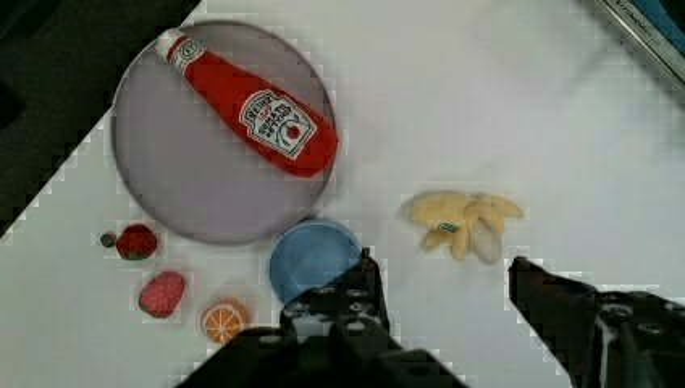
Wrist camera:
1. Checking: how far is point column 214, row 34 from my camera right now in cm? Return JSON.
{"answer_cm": 56.1}
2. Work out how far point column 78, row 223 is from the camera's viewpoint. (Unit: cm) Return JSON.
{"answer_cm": 57.5}
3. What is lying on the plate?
a red ketchup bottle
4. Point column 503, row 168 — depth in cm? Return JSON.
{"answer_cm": 58.4}
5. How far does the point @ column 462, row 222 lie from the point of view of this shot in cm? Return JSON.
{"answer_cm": 57.0}
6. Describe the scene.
A white table is seen from above, with a red ketchup bottle lying on a round grey plate. Around it are a small blue bowl, two red fruit-like items, an orange half and a yellow object with several finger-like parts. Black gripper fingers reach in from the bottom of the view.
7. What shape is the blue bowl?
round
